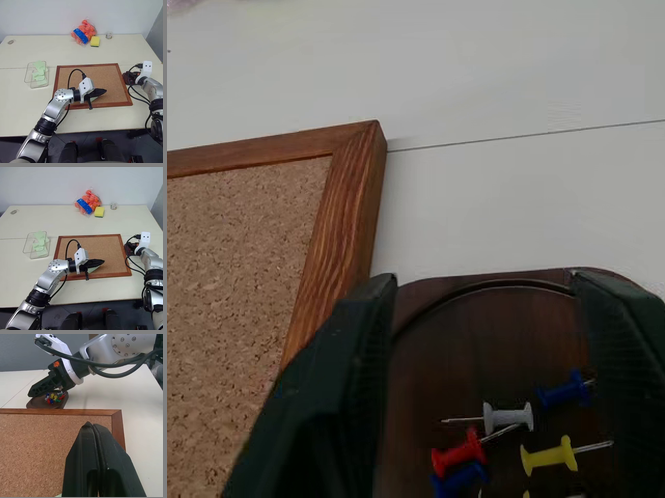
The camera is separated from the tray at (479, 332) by 125 mm.
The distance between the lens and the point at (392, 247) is 154 mm.
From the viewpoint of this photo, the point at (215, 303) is 151 mm away.
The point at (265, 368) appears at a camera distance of 130 mm.
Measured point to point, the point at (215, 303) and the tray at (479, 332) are 96 mm apart.
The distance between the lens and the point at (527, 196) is 157 mm.
